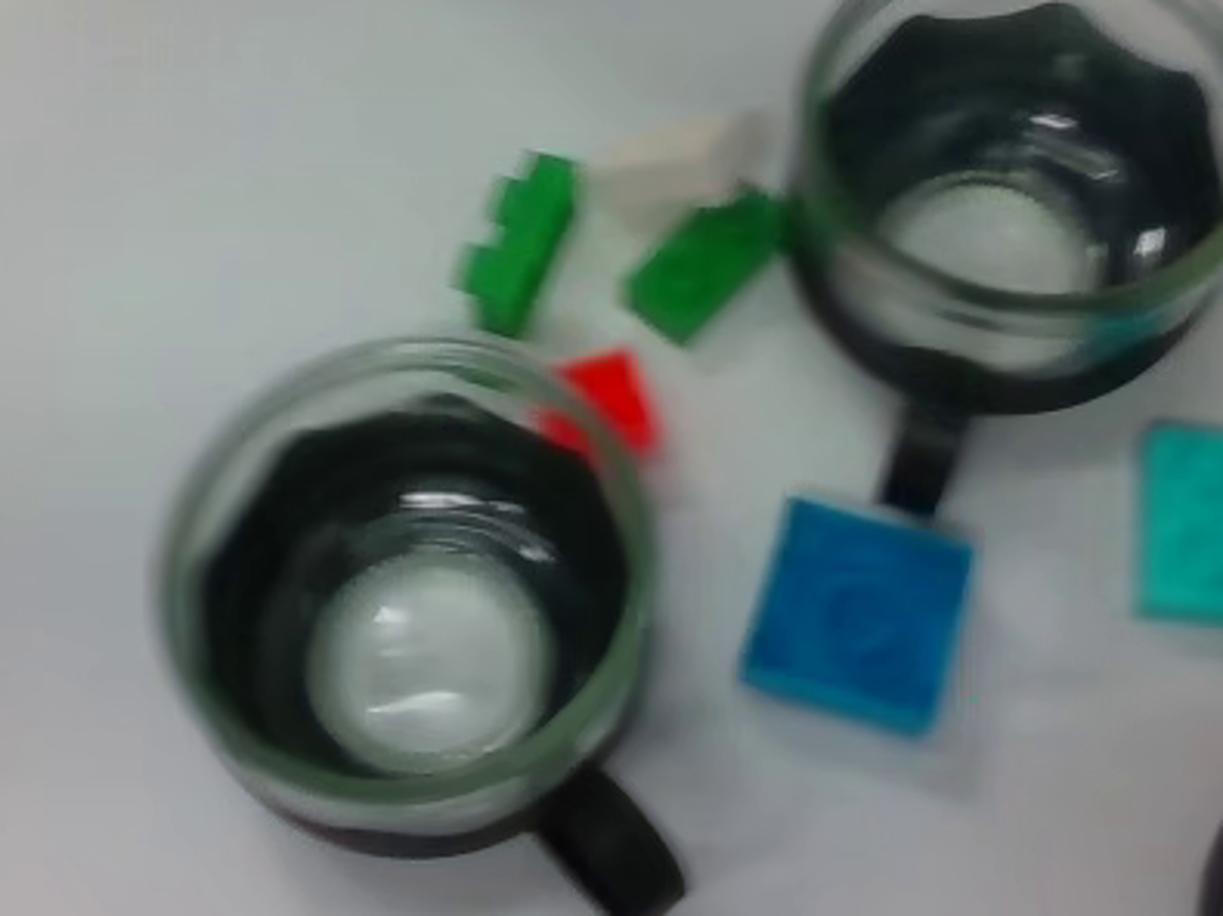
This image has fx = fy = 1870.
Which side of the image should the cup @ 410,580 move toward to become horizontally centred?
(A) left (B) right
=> B
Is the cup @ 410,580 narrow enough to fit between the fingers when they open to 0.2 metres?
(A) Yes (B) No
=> A
